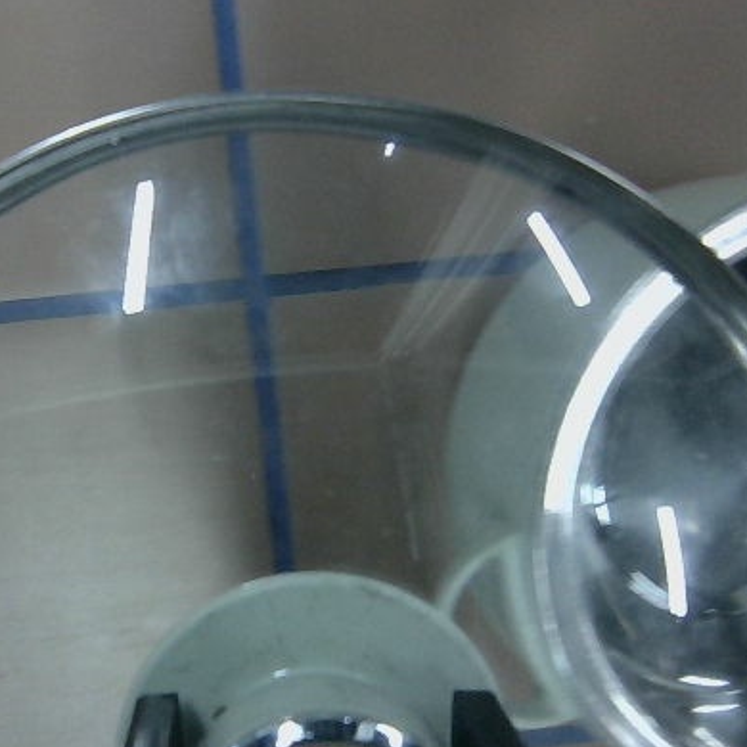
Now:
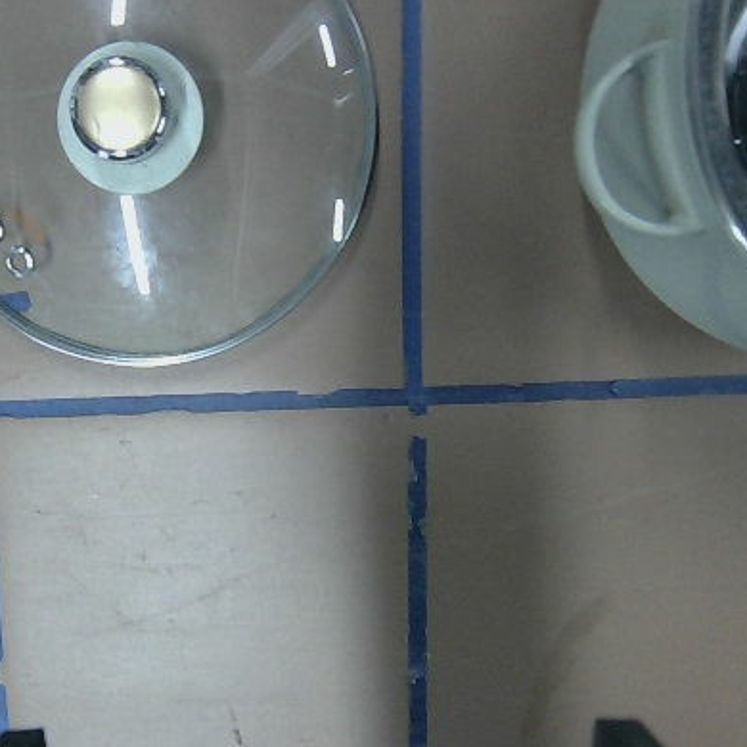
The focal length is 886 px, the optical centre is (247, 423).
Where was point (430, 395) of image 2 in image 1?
out of view
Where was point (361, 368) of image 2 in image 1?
hidden
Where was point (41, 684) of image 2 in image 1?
out of view
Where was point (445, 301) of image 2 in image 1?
hidden
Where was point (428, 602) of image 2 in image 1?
out of view
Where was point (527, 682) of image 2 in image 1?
out of view
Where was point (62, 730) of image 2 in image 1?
out of view
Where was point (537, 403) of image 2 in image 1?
out of view
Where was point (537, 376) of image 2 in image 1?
hidden
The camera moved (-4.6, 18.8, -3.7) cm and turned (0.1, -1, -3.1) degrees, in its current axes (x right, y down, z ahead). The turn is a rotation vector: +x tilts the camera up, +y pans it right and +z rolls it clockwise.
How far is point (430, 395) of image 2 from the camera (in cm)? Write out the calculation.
Match in image 1: out of view, so can't triangulate
Depth by eye ≈ 48.4 cm
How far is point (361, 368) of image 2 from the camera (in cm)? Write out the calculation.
Match in image 1: hidden, so can't triangulate
Depth by eye ≈ 48.2 cm
